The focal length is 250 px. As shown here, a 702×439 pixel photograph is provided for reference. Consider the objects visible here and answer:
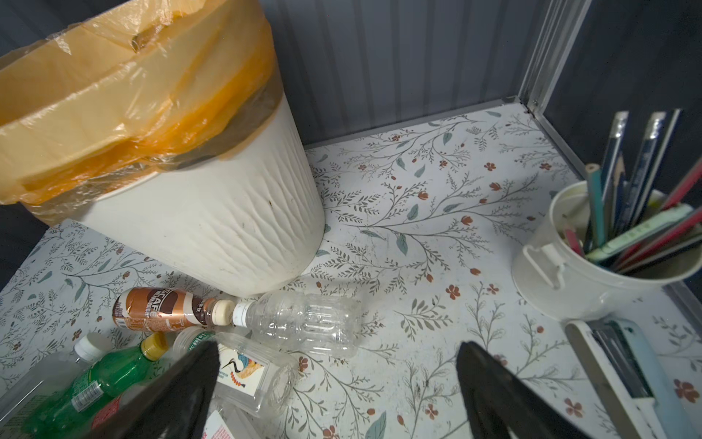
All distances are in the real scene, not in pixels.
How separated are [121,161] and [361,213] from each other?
0.311 meters

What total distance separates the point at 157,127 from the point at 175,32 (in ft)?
0.174

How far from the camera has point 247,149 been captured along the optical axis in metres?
0.210

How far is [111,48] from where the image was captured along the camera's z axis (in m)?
0.294

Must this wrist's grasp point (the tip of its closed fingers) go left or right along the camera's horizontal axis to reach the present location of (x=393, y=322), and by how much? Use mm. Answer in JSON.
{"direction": "right", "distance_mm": 71}

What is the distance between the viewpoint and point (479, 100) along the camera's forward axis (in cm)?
50.9

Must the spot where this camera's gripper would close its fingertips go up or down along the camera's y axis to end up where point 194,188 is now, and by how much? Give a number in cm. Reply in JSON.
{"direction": "up", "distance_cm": 6.9}

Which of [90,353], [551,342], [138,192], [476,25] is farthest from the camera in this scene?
[476,25]

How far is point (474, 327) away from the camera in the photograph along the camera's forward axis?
0.932ft

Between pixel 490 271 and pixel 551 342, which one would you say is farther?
pixel 490 271

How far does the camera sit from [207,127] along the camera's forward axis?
170 millimetres

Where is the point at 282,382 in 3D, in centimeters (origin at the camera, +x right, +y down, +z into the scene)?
(-6.1, 17.6, 27.4)

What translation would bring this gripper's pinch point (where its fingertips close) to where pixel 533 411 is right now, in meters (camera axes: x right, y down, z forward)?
(0.049, -0.005, -0.034)

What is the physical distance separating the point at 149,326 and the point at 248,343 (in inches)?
6.54

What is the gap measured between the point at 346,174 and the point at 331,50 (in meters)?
0.203

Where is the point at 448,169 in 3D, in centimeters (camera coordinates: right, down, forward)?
(18.7, -7.1, 41.6)

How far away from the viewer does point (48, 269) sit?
52.9 cm

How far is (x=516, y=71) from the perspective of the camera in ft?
1.528

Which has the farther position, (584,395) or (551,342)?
(551,342)

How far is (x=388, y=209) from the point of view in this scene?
1.322ft

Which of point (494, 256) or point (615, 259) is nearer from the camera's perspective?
point (615, 259)

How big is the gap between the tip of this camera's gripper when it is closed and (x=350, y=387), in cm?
23.2

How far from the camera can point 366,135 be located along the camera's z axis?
1.697 ft

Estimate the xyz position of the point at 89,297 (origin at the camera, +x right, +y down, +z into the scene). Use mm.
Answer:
(-459, 146, 455)

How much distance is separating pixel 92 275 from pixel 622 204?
0.795m

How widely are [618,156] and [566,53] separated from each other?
12.60 inches

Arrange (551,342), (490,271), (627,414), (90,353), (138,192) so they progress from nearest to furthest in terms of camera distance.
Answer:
(138,192) → (627,414) → (551,342) → (490,271) → (90,353)
